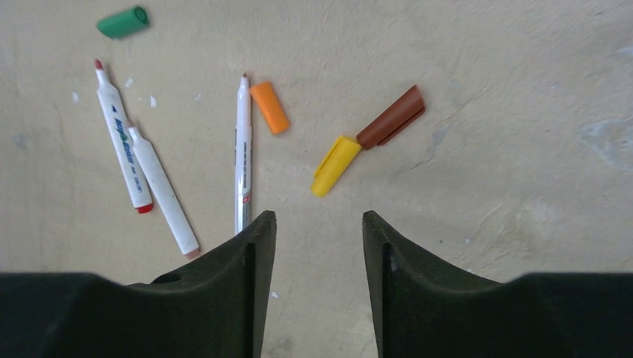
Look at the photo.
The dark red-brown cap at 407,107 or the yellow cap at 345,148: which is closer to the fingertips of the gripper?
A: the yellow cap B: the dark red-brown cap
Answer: A
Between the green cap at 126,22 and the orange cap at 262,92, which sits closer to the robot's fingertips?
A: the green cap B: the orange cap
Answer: B
